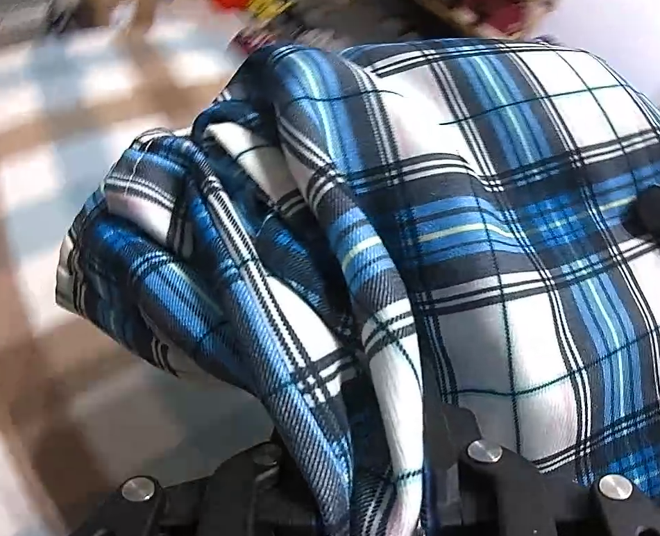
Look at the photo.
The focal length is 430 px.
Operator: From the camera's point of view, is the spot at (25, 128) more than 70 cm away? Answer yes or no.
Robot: No
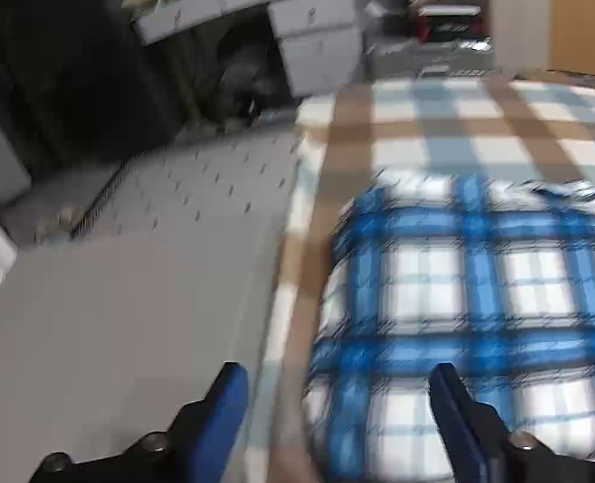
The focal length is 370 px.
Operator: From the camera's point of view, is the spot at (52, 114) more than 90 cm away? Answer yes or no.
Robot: Yes
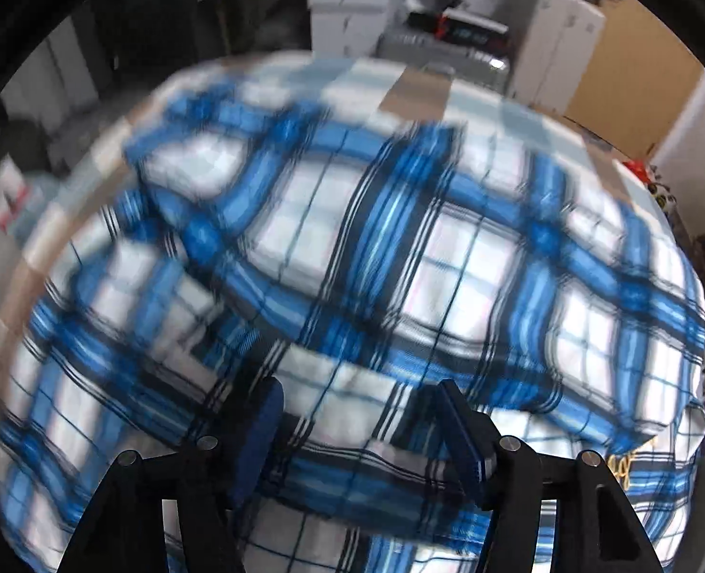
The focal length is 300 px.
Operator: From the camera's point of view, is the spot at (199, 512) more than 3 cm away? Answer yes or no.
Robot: Yes
